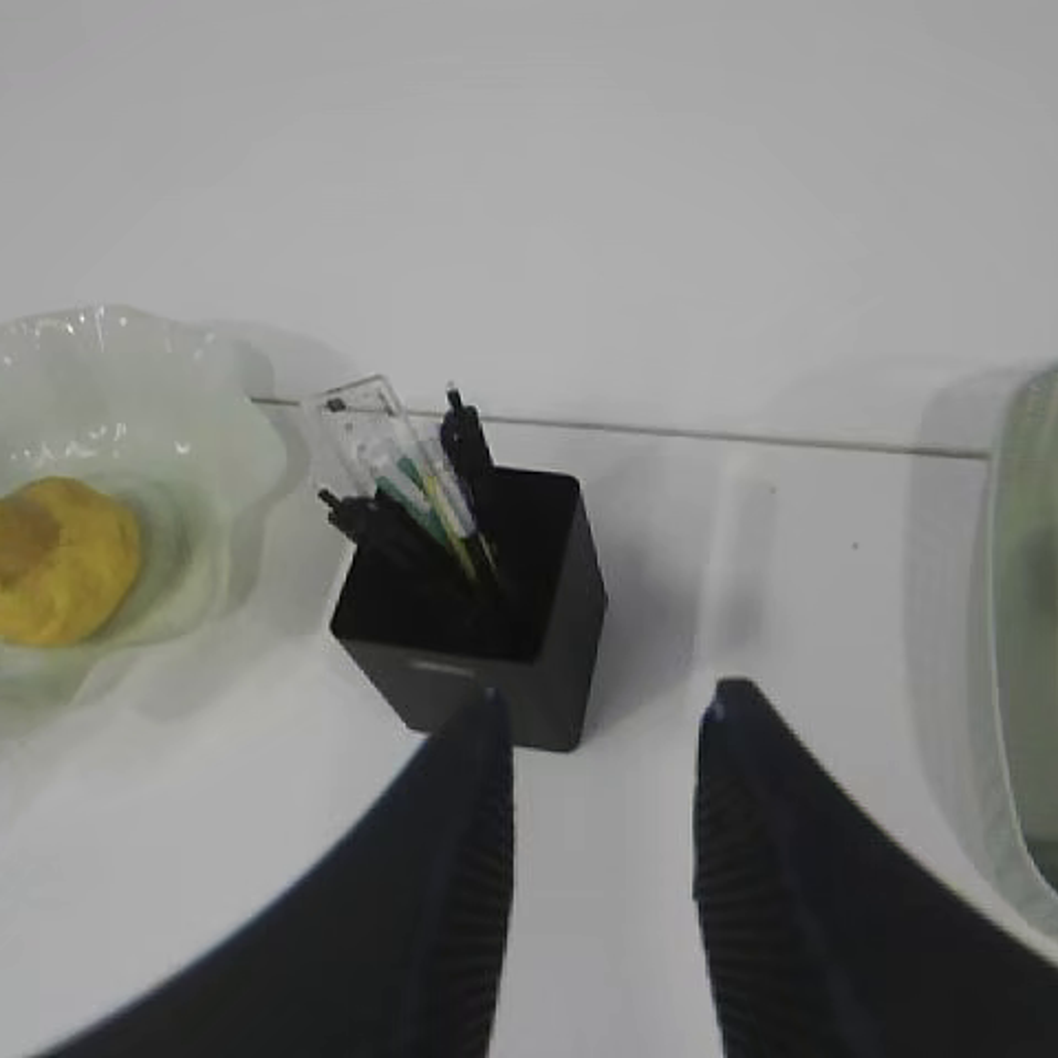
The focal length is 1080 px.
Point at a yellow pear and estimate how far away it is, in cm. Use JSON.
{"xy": [42, 560], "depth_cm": 44.8}
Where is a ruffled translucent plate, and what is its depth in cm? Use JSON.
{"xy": [115, 397], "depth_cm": 53.6}
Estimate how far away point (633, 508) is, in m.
0.49
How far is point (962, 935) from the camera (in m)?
0.07
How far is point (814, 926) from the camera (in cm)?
7.3
